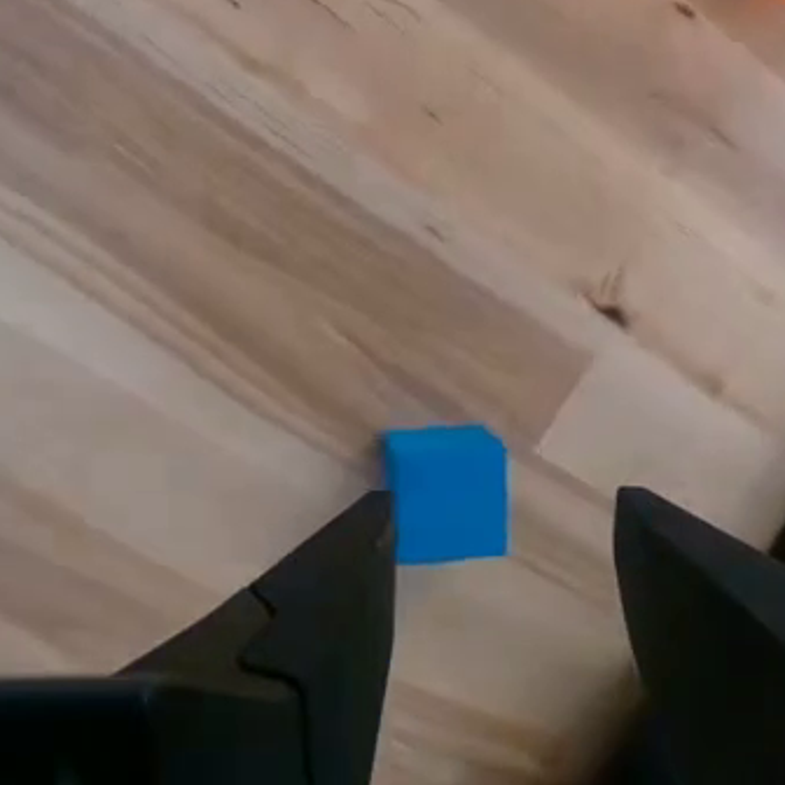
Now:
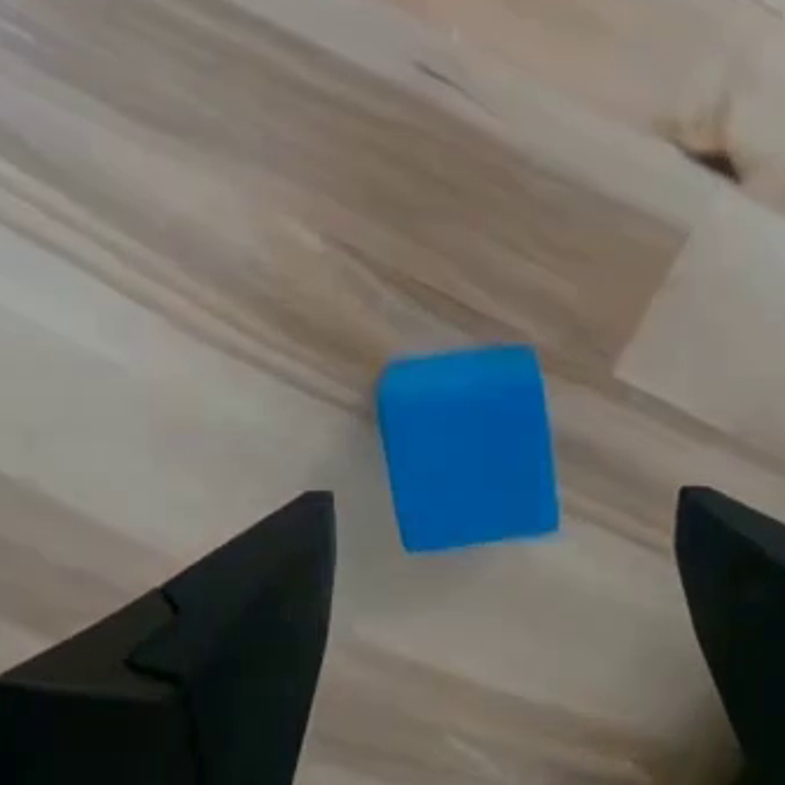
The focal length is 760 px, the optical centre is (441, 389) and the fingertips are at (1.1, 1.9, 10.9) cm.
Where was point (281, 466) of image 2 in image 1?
[284, 504]
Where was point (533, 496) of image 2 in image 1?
[495, 527]
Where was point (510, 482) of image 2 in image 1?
[480, 517]
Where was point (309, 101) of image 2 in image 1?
[345, 239]
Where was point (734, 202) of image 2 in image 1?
[621, 339]
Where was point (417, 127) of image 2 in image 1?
[418, 266]
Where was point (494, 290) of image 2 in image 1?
[458, 384]
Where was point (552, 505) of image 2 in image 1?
[503, 537]
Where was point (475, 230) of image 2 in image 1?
[450, 340]
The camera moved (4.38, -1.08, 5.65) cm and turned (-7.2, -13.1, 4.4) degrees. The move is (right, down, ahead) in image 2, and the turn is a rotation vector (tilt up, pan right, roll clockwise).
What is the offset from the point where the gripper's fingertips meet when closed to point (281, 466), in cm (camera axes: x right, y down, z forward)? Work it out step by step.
Match in image 1: (284, 504)
Lens distortion: small
With the camera's turn undone = (284, 504) rotated by (7.2, 13.1, -4.4) degrees = (466, 411)
Shift in x = 466 - 281 = 185 px
Pixels from centre = 466 - 441 = 25 px
Depth = (focal length · move right - pixels from centre · move ahead) / shift = (760 · 4.38 - 25 · 5.65) / 185 = (3328.8 - 141.25) / 185 = 3187.55 / 185 = 17.2 cm
Right of the camera = (x - centre x) · depth / focal length = (281 - 441) · 17.2 / 760 = -3.6 cm
Down from the camera = (y - centre y) · depth / focal length = (466 - 389) · 17.2 / 760 = 1.7 cm
From the fingertips = (right, down, depth) - fingertips = (-3.6, 1.7, 17.2) - (1.1, 1.9, 10.9) = (-4.7, -0.2, 6.3) cm
Between the fingers? no
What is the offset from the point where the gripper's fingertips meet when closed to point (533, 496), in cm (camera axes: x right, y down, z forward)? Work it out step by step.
Match in image 1: (495, 527)
Lens distortion: small
With the camera's turn undone = (495, 527) rotated by (7.2, 13.1, -4.4) degrees = (681, 422)
Shift in x = 681 - 533 = 148 px
Pixels from centre = 681 - 441 = 240 px
Depth = (focal length · move right - pixels from centre · move ahead) / shift = (760 · 4.38 - 240 · 5.65) / 148 = (3328.8 - 1356) / 148 = 1972.8 / 148 = 13.3 cm
Right of the camera = (x - centre x) · depth / focal length = (533 - 441) · 13.3 / 760 = 1.6 cm
Down from the camera = (y - centre y) · depth / focal length = (496 - 389) · 13.3 / 760 = 1.9 cm
From the fingertips = (right, down, depth) - fingertips = (1.6, 1.9, 13.3) - (1.1, 1.9, 10.9) = (0.5, 0.0, 2.4) cm
Between the fingers? no
